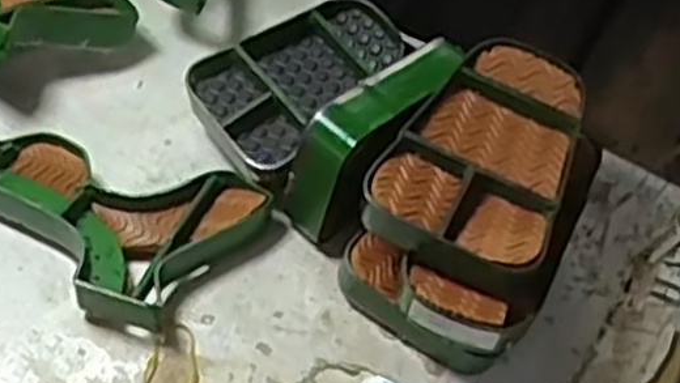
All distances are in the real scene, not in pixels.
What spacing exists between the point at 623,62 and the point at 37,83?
114.5cm

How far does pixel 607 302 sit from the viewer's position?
1.977 feet

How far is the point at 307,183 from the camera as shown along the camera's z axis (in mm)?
570

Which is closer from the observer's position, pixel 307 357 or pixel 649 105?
pixel 307 357

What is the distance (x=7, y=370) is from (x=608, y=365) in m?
0.355

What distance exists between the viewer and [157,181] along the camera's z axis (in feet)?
2.046

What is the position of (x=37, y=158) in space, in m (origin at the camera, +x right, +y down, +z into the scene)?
(-0.194, -0.021, 0.597)

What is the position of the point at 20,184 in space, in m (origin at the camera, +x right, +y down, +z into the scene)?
(-0.203, -0.004, 0.590)

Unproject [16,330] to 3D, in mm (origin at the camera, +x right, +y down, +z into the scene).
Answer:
(-192, 82, 558)

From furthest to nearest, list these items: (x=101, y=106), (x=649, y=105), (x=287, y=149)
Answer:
(x=649, y=105), (x=101, y=106), (x=287, y=149)

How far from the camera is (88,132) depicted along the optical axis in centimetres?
64.4

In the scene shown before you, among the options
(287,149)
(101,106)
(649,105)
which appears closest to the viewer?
(287,149)

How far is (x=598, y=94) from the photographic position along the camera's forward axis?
1.635 metres

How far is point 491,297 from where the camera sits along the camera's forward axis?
1.702 ft

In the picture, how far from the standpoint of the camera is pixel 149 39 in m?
0.687

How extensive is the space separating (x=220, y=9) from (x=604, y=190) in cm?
31.2

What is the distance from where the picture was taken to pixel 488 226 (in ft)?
1.691

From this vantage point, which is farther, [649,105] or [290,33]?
[649,105]

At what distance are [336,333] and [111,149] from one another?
199mm

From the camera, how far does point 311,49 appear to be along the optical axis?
64.1 cm

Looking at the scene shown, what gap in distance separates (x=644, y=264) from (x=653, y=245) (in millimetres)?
17

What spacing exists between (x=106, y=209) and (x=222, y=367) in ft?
0.401
